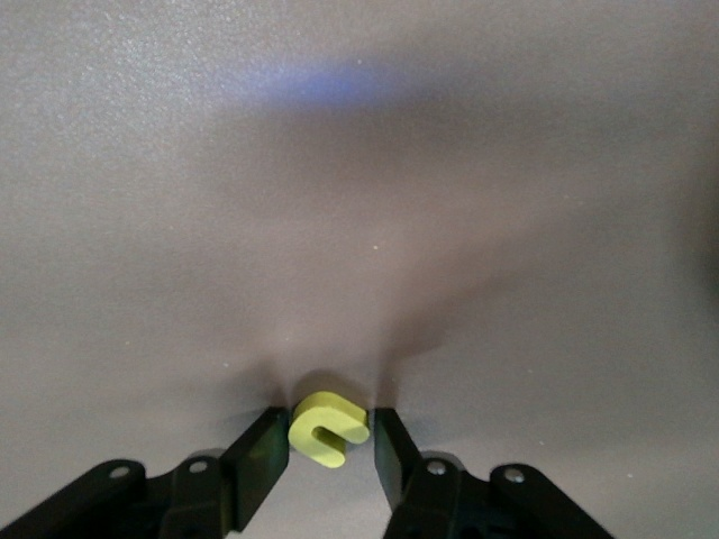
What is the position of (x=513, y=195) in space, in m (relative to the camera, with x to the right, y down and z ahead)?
(0.043, -0.021, 0.124)

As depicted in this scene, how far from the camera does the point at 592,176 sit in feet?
0.399

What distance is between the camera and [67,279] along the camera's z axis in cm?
13.3

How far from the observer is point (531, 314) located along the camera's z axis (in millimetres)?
138

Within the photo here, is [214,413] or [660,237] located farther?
[214,413]

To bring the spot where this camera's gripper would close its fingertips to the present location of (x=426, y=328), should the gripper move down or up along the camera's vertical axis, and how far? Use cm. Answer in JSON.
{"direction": "up", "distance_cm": 4.1}

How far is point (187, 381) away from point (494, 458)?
115 millimetres

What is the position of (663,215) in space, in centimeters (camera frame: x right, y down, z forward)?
(8.8, -1.6, 12.6)

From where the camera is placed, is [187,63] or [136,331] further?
[136,331]

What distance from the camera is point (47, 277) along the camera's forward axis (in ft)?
0.437

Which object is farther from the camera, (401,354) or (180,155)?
(401,354)

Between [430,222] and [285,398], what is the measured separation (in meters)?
0.078

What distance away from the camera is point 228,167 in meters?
0.120

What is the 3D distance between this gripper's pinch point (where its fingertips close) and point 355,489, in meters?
0.026

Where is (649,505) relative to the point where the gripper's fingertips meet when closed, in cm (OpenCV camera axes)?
(12.5, 3.3, 0.7)

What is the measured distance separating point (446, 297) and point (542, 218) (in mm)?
36

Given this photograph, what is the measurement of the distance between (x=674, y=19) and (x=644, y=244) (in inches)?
2.32

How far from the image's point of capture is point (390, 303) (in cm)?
13.6

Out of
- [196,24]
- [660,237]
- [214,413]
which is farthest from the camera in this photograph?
[214,413]

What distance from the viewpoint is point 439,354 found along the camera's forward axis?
0.144m

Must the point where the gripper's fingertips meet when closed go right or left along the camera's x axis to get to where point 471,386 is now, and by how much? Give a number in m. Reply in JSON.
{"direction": "right", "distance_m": 0.048}

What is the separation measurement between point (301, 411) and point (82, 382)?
77 mm

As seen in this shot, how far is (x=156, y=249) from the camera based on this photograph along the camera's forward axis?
0.426ft

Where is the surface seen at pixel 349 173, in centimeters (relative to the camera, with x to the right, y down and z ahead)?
(-0.3, -2.7, 12.1)

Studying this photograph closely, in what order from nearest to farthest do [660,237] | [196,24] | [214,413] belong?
[196,24] → [660,237] → [214,413]

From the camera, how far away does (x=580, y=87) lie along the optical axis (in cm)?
11.2
